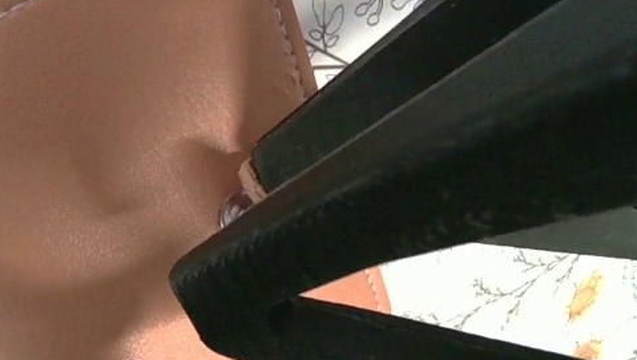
<question>What's the range from the camera to the point at (333, 56)? Give it in centimeters.</question>
<answer>13.0 cm</answer>
<question>So how far away from us is the point at (443, 60) in this picture? Give it in centimeters.</question>
<answer>8.6 cm</answer>
<question>I'd like the distance from the camera to the point at (202, 214). Give it in centimeters.</question>
<answer>10.1 cm</answer>
<question>Tell me the distance from the camera to the point at (502, 174). Give it in centimeters.</question>
<answer>4.4 cm</answer>
<question>Tell me: the point at (608, 328) or the point at (8, 43), which is nearer the camera?</question>
<answer>the point at (8, 43)</answer>
<question>How far off is the point at (281, 286) from whoever took this picture? Give it in centimeters.</question>
<answer>6.7 cm</answer>
<question>What's the distance between the point at (333, 56) and the point at (608, 328)? Give it in centimeters.</question>
<answer>19.6 cm</answer>
